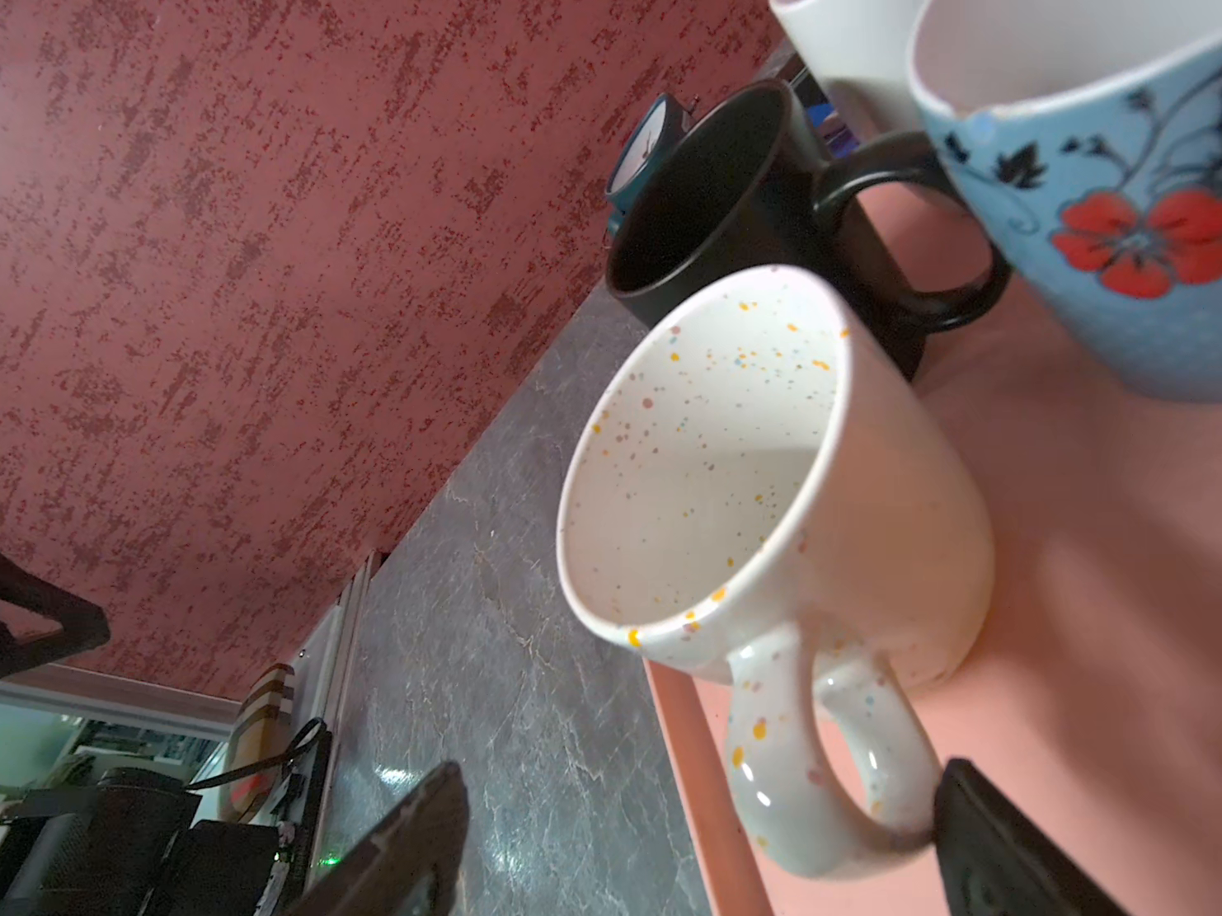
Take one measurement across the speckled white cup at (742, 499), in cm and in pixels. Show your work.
True span ≈ 11.0 cm
Edges: (630, 357), (920, 723)
Span in pixels = √((920 − 630)² + (723 − 357)²) = 467 px
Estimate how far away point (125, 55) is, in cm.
38.8
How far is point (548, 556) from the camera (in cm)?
35.2
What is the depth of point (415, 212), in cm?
49.0
